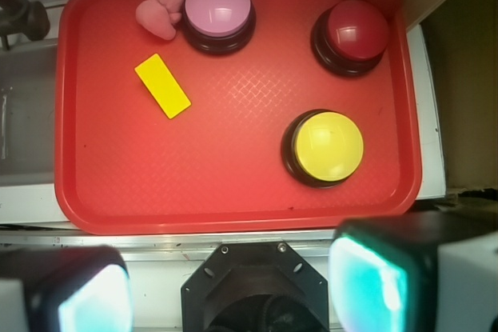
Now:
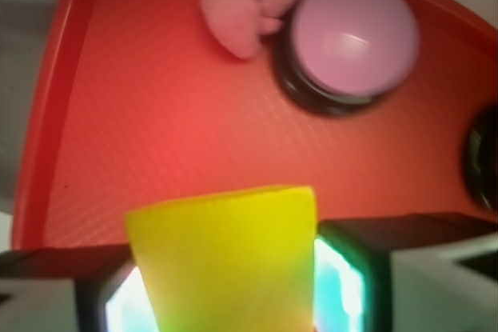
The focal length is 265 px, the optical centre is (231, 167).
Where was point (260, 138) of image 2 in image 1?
[193, 80]
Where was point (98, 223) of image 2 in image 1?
[111, 162]
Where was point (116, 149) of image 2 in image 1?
[111, 114]
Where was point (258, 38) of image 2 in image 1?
[172, 26]
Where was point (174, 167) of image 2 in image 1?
[149, 113]
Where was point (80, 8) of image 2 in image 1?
[70, 42]
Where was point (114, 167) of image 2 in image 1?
[113, 125]
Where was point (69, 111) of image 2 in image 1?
[77, 102]
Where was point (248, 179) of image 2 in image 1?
[194, 105]
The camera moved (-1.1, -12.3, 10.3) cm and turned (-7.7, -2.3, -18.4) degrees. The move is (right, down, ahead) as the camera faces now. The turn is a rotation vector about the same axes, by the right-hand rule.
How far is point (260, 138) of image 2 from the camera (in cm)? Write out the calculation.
Same point in image 1: (193, 80)
Lens distortion: small
Corrected for the turn = (193, 80) rotated by (7.7, 2.3, 18.4) degrees = (239, 33)
Shift in y = 33 - 138 = -105 px
Pixels from centre = 33 - 167 = -134 px
Depth = (focal length * move down - pixels from centre * move ahead) / shift = (265 * (-12.3) - (-134) * 10.3) / (-105) = (-3259.5 - (-1380.2)) / (-105) = -1879.3 / (-105) = 17.9 cm
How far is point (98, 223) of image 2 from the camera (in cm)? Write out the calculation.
Same point in image 1: (111, 162)
Lens distortion: small
Corrected for the turn = (111, 162) rotated by (7.7, 2.3, 18.4) degrees = (134, 91)
Shift in y = 91 - 223 = -132 px
Pixels from centre = 91 - 167 = -76 px
Depth = (focal length * move down - pixels from centre * move ahead) / shift = (265 * (-12.3) - (-76) * 10.3) / (-132) = (-3259.5 - (-782.8)) / (-132) = -2476.7 / (-132) = 18.8 cm
